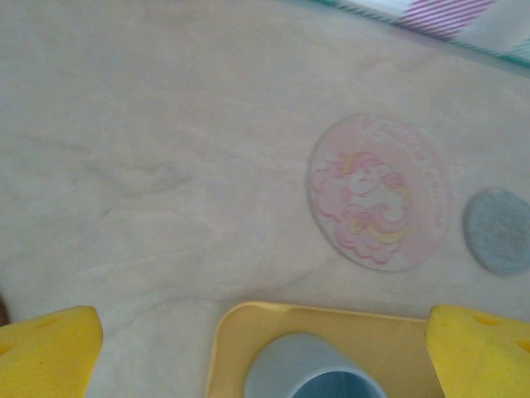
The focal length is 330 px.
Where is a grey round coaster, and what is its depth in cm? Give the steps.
Pixel: (498, 215)
Edge pixels: (497, 189), (497, 274)
Size in pixels = 274 - 189 = 85 px
Physical size ≈ 10.4 cm
Depth = focal length * physical size / size in pixels = 330 * 10.4 / 85 = 40.4 cm
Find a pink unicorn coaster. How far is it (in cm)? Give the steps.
Pixel: (378, 186)
Edge pixels: (325, 132), (431, 251)
Size in pixels = sqrt((431 - 325)^2 + (251 - 132)^2) = 159 px
Physical size ≈ 18.1 cm
Depth = focal length * physical size / size in pixels = 330 * 18.1 / 159 = 37.6 cm
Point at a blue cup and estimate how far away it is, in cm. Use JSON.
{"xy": [301, 365], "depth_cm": 24.4}
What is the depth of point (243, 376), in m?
0.297
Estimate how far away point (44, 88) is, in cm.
30.9
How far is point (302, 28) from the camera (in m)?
0.387
